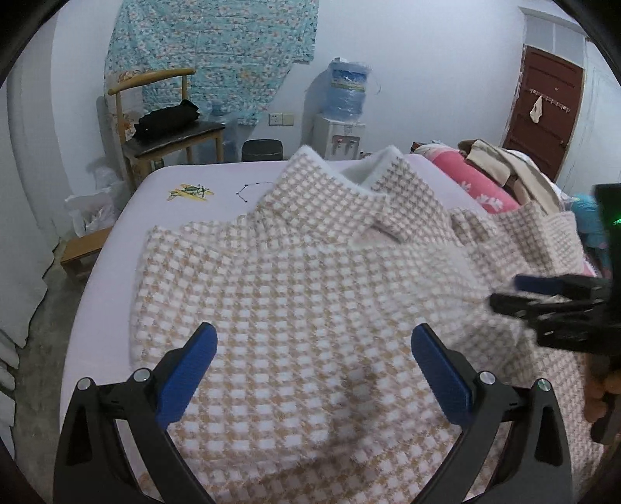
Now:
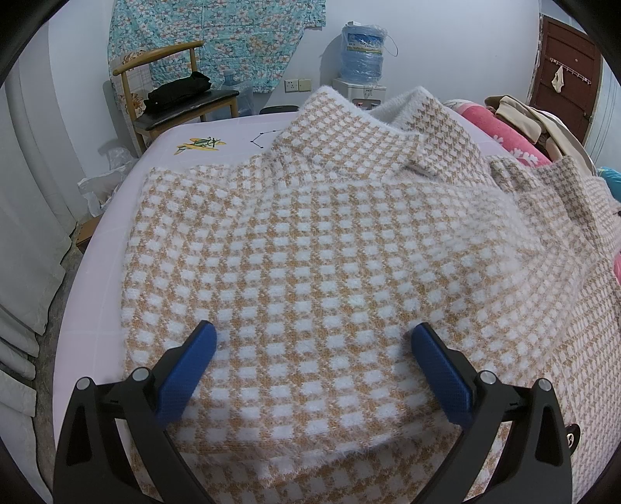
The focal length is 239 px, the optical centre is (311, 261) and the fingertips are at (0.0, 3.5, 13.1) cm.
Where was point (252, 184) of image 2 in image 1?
[238, 243]
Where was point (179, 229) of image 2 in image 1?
[179, 284]
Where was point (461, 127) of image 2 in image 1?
[426, 184]
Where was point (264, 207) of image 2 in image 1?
[250, 270]
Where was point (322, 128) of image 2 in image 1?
[300, 191]
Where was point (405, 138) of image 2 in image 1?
[373, 199]
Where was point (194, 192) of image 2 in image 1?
[191, 252]
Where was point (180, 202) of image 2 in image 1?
[180, 261]
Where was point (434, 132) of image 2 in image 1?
[400, 191]
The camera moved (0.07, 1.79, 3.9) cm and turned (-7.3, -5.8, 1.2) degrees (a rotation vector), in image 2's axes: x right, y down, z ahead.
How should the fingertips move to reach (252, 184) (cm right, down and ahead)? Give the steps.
Same point in image 1: (238, 243)
Lens distortion: too large to triangulate
Estimated depth ≈ 16.9 cm
Right of the camera ≈ -4.4 cm
Down from the camera ≈ -5.8 cm
Offset = (right, down, depth) - fingertips = (-4.4, -5.8, 16.9) - (0.0, 3.5, 13.1) = (-4.4, -9.3, 3.8) cm
Would the fingertips close on that exact spot? no
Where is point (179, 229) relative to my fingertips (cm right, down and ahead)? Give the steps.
Same point in image 1: (179, 284)
Lens distortion: noticeable, but triangulation still works here
Corrected for the turn = (179, 284) rotated by (7.3, 5.8, -1.2) degrees = (210, 255)
Shift in x = 210 - 179 = 31 px
Pixels from centre = 210 - 311 = -101 px
Depth = (focal length * move right - pixels from centre * move ahead) / shift = (239 * 0.07 - (-101) * 3.9) / 31 = (16.73 - (-393.9)) / 31 = 410.63 / 31 = 13.2 cm
Right of the camera ≈ -8.2 cm
Down from the camera ≈ -2.0 cm
Offset = (right, down, depth) - fingertips = (-8.2, -2.0, 13.2) - (0.0, 3.5, 13.1) = (-8.2, -5.5, 0.1) cm
Would the fingertips close on that exact spot? no
